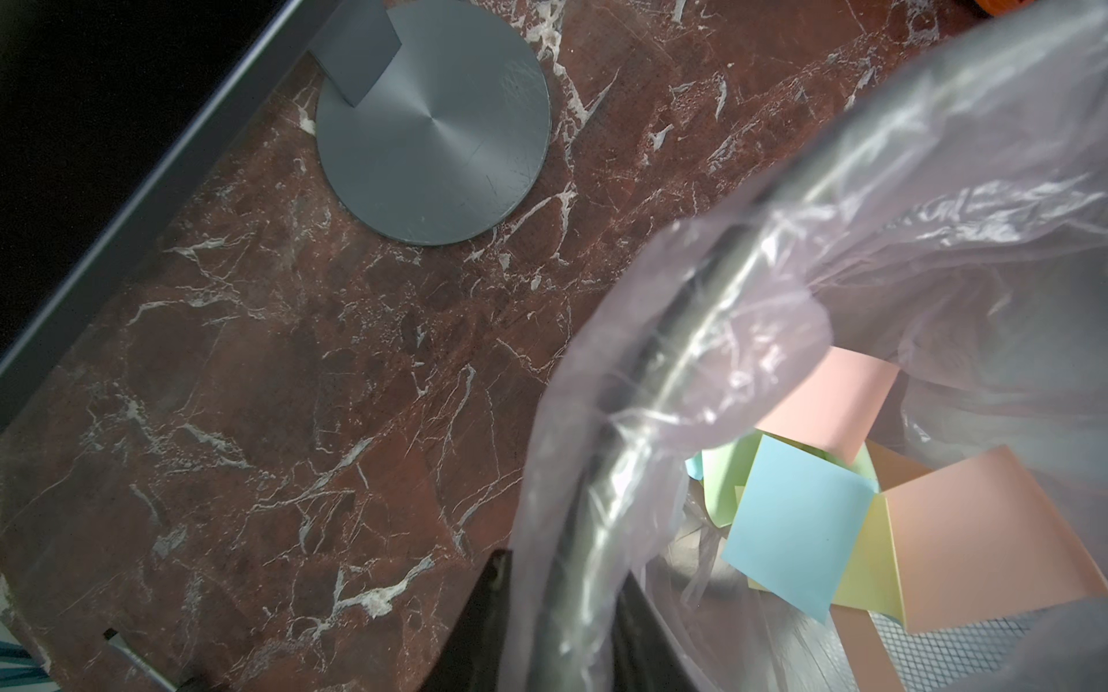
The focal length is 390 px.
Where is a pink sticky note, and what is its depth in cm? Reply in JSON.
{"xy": [825, 416], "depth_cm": 20.2}
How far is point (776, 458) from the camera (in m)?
0.213
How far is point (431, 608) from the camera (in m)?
0.314
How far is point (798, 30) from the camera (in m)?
0.334
